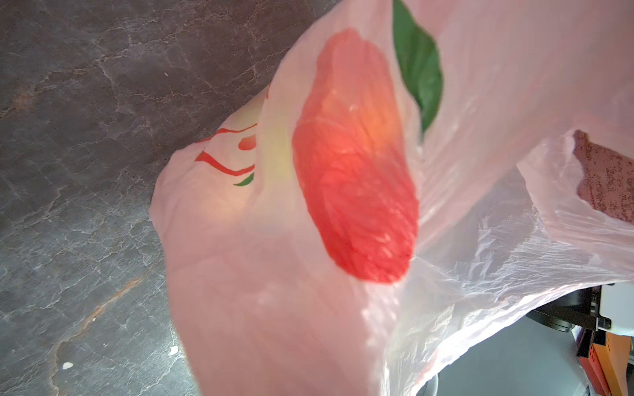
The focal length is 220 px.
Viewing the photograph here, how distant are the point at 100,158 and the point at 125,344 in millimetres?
165

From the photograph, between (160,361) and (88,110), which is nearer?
(88,110)

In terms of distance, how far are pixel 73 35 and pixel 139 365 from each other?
11.40 inches

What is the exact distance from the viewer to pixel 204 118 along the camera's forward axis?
238mm

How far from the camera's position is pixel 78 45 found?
0.20m

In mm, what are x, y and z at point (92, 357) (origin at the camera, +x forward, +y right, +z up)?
(201, -201, -137)

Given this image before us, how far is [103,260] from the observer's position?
20.4 centimetres

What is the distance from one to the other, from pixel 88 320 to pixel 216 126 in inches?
8.06

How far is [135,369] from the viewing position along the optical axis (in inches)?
8.39

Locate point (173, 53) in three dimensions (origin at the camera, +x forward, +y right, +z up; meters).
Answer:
(0.227, -0.145, 0.136)

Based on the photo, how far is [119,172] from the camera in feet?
0.69

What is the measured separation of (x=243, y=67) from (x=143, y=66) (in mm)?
96

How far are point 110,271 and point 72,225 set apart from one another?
0.161 ft

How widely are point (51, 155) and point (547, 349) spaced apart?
0.90 m

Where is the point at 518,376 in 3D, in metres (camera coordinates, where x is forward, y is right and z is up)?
(0.462, 0.423, -0.350)

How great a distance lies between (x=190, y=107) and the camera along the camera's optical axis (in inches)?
9.18

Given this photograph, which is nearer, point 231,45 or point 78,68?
point 78,68

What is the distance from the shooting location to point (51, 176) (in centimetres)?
19.1

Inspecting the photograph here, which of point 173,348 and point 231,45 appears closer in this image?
point 173,348

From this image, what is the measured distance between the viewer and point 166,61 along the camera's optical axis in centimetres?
22.5

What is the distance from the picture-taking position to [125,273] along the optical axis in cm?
21.1
